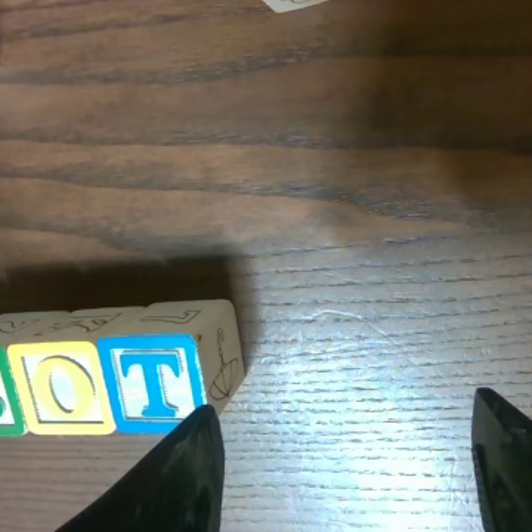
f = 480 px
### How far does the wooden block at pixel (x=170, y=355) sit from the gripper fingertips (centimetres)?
Measured from the fingertips, the wooden block at pixel (x=170, y=355) is 5.7 cm away.

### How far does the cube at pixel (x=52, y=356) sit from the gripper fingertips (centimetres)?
Measured from the fingertips, the cube at pixel (x=52, y=356) is 9.1 cm away.

